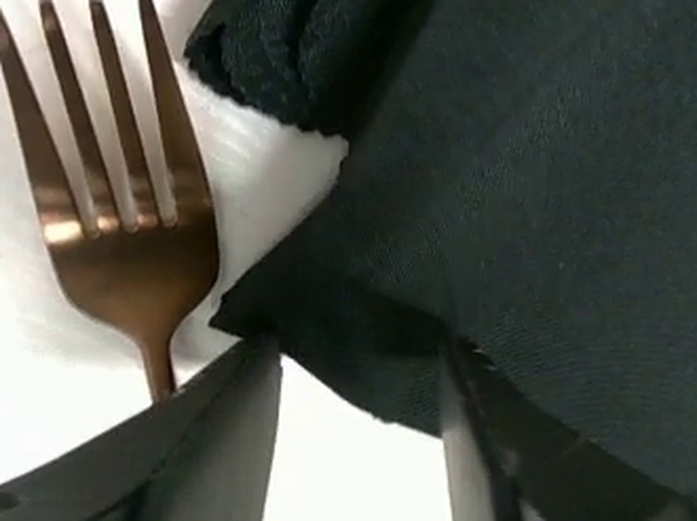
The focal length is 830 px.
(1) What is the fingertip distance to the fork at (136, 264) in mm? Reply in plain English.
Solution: 43 mm.
